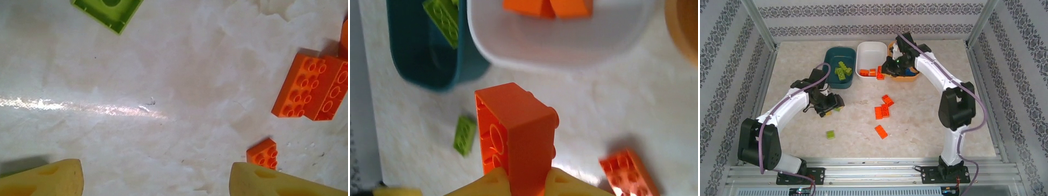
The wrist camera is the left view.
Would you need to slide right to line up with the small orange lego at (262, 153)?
Yes
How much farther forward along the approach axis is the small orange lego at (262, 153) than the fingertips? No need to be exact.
~5 in
